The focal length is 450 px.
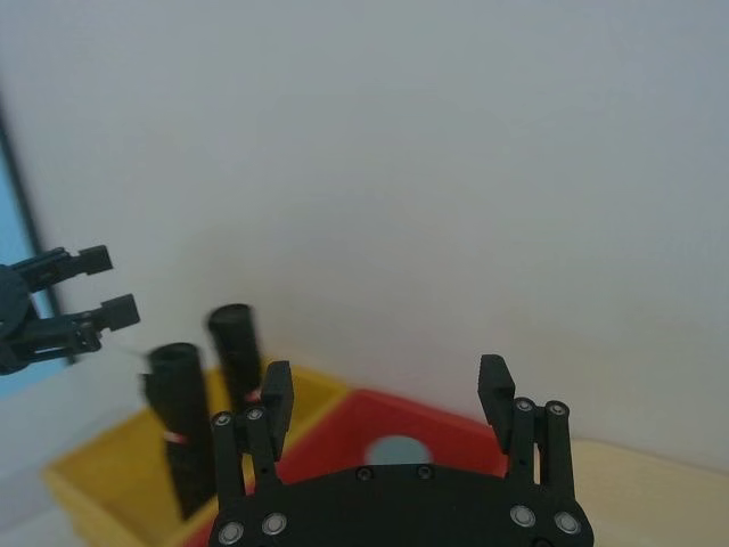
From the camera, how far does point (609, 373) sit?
351mm

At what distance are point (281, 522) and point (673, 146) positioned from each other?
312 mm

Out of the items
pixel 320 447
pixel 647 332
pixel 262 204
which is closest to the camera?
pixel 647 332

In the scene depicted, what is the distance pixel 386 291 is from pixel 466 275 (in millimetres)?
85

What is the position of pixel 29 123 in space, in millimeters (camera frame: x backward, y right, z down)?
(-670, -511, -227)

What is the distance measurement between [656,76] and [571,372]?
224 mm

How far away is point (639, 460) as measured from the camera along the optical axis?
13.53 inches

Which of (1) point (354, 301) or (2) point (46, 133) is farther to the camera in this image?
(2) point (46, 133)

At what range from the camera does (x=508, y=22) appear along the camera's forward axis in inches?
12.02

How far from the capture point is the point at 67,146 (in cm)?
63.8

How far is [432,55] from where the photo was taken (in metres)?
0.340

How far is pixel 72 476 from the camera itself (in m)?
0.401

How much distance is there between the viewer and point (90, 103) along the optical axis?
1.901 feet

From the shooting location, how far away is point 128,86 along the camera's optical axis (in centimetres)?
53.1

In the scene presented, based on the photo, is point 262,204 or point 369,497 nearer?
point 369,497

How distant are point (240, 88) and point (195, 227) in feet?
0.625

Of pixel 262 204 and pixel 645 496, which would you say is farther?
pixel 262 204

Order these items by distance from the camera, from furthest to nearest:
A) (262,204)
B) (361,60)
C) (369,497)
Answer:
(262,204)
(361,60)
(369,497)

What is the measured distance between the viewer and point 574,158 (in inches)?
12.38

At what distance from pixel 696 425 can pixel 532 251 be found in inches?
6.83

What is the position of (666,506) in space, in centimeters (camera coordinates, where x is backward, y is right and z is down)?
(-33.9, 23.0, 17.8)

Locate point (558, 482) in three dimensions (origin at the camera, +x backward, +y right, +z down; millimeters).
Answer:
(-124, 54, 58)

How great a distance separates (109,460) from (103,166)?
15.47 inches
